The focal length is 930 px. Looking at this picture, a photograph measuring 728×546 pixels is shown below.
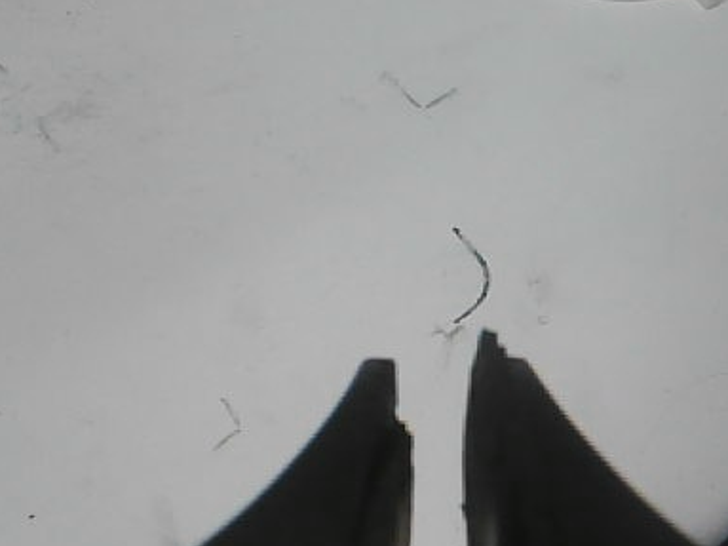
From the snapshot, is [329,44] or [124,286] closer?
[124,286]

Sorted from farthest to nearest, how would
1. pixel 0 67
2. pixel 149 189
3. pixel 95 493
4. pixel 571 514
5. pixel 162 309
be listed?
pixel 0 67 → pixel 149 189 → pixel 162 309 → pixel 95 493 → pixel 571 514

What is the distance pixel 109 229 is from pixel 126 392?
0.072 metres

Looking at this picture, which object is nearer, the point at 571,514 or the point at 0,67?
the point at 571,514

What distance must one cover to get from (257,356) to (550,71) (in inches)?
7.08

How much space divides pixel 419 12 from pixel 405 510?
0.352m

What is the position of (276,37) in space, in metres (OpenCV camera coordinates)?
(-0.041, -0.110, 0.433)

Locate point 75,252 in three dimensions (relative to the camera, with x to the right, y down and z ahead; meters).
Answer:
(-0.117, -0.009, 0.395)

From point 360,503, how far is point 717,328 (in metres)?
0.299

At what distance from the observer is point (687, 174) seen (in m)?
0.381

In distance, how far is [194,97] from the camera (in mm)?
423

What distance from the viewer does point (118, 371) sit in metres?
0.370

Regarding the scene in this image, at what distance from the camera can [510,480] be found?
91mm

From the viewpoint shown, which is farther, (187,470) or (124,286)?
(124,286)

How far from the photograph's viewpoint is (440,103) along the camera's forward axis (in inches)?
16.09

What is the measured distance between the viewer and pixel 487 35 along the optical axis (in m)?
0.422

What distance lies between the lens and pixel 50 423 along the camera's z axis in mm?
364

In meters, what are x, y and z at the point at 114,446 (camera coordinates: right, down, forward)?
(-0.090, 0.063, 0.357)

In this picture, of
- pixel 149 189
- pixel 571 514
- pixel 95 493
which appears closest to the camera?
pixel 571 514

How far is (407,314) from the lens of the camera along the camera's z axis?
1.206 feet

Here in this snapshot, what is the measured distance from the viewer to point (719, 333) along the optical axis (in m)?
0.350

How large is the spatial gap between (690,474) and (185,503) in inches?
7.08

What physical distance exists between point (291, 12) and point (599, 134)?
15.6cm
